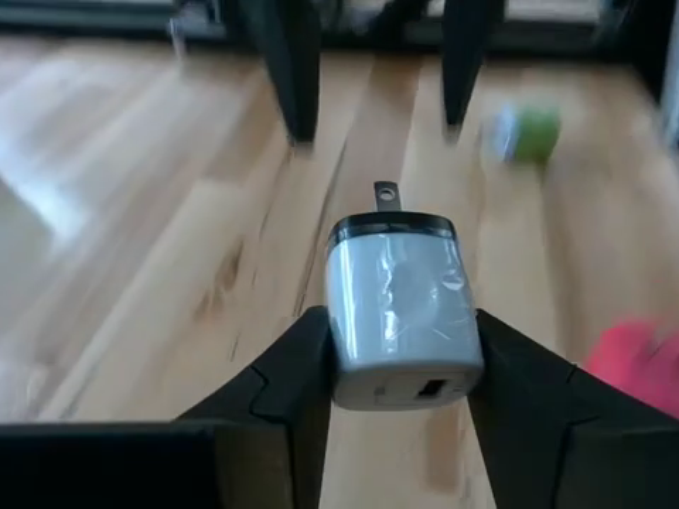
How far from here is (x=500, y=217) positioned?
0.893 ft

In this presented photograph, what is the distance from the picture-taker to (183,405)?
199 millimetres

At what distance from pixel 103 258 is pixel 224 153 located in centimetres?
11.2

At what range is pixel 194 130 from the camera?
1.158 ft

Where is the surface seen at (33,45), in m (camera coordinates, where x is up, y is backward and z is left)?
(0.216, -0.480, 0.316)

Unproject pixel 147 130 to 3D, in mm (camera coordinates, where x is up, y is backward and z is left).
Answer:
(95, -356, 147)

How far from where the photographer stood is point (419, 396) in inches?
3.66

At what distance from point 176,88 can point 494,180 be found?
282 mm

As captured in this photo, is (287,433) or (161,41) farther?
(161,41)

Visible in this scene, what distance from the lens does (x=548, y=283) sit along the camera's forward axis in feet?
0.77

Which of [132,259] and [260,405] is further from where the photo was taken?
[132,259]

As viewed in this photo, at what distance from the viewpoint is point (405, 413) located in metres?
0.19

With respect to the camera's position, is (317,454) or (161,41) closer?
(317,454)

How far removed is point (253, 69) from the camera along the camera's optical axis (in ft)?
1.38

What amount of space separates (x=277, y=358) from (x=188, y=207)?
0.766 ft

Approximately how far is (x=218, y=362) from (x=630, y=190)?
0.27 metres

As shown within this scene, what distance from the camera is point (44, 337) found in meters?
0.23

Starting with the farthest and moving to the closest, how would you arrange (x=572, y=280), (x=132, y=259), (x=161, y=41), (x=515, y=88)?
1. (x=161, y=41)
2. (x=515, y=88)
3. (x=132, y=259)
4. (x=572, y=280)

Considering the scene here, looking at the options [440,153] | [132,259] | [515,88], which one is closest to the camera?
[132,259]

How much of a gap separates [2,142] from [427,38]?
1.183ft

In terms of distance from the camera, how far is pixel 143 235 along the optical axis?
0.901 ft

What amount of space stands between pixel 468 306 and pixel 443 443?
0.383 ft

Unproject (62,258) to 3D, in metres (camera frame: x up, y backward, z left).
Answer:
(-0.002, -0.265, 0.158)
